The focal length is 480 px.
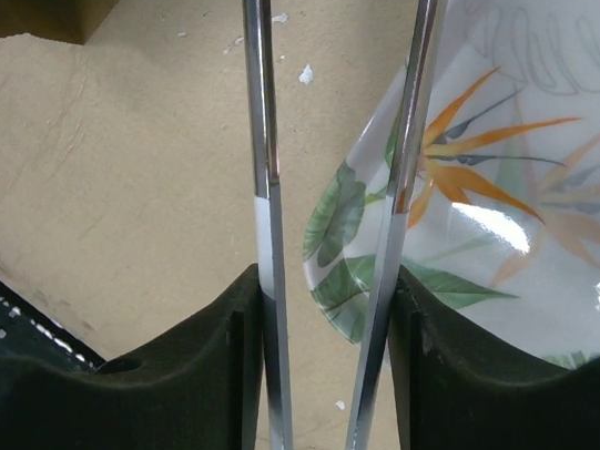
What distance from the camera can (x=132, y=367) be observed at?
0.236 ft

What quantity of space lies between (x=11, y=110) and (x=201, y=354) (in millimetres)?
221

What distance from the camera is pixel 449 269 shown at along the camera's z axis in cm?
18.2

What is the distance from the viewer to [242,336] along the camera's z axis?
0.310ft

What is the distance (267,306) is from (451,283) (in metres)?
0.091

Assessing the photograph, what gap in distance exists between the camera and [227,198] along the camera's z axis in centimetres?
21.5

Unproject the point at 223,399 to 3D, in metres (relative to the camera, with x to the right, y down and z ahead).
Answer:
(-0.012, 0.028, 0.078)

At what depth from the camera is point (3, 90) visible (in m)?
0.239

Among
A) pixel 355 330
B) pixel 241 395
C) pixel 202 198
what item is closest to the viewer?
pixel 241 395

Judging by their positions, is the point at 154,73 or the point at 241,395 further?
the point at 154,73

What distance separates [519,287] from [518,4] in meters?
0.098

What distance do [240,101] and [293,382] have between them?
147 millimetres

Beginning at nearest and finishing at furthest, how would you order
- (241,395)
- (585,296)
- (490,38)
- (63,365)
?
1. (241,395)
2. (490,38)
3. (585,296)
4. (63,365)

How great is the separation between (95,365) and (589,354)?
0.281 meters

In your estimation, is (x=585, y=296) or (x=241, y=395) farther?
(x=585, y=296)

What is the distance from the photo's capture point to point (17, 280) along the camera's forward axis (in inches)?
12.13

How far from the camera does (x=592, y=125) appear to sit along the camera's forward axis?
0.140 metres

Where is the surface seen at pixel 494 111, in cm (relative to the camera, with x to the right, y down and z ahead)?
(6.3, -3.7, 15.0)

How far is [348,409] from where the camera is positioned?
0.805ft

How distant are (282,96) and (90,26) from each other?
8.9 centimetres

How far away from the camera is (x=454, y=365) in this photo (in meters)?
0.070

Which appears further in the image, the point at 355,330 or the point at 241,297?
the point at 355,330

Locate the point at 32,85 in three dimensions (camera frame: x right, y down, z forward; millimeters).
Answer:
(-125, -65, 231)
